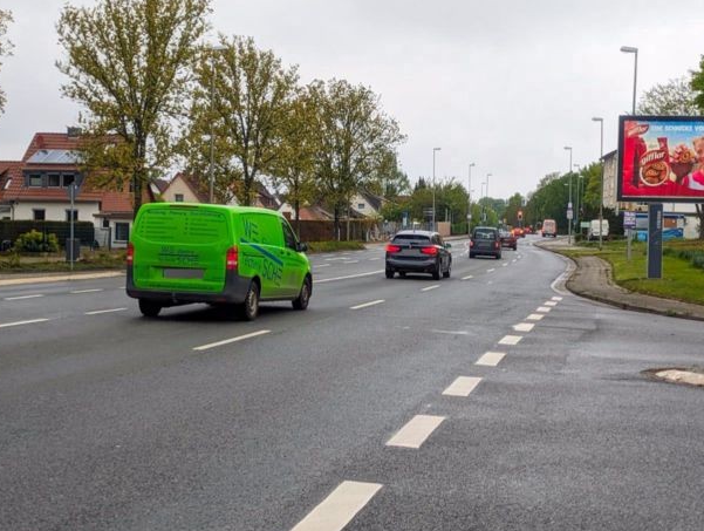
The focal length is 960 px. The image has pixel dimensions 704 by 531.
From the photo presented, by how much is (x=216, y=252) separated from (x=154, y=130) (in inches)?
1030

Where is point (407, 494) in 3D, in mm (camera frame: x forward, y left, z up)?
(5017, -288, -1194)

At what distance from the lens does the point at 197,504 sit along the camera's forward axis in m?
4.79

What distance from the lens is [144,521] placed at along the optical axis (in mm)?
4522

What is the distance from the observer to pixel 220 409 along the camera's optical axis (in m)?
7.33

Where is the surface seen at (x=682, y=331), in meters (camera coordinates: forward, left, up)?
(15.57, -5.43, -1.08)

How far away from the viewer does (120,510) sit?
468 centimetres

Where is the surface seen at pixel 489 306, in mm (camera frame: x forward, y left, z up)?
(19471, -2797, -837)

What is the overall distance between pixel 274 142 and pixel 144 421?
5272 centimetres

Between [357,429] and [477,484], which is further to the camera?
[357,429]

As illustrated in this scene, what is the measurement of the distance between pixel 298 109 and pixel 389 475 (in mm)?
55606

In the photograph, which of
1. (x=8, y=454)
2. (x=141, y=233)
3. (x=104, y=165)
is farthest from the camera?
(x=104, y=165)

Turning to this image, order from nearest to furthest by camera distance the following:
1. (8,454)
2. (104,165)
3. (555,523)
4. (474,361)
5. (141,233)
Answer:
(555,523) < (8,454) < (474,361) < (141,233) < (104,165)

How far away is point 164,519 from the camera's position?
14.9 ft

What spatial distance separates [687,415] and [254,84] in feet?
176

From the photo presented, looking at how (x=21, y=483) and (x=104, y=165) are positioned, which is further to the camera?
(x=104, y=165)

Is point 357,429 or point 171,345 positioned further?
point 171,345

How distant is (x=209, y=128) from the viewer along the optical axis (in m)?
50.1

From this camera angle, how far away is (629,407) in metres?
7.84

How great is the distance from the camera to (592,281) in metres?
30.1

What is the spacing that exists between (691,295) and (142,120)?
24.6 m

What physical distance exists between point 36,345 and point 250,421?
17.6ft

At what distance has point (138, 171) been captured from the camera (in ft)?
129
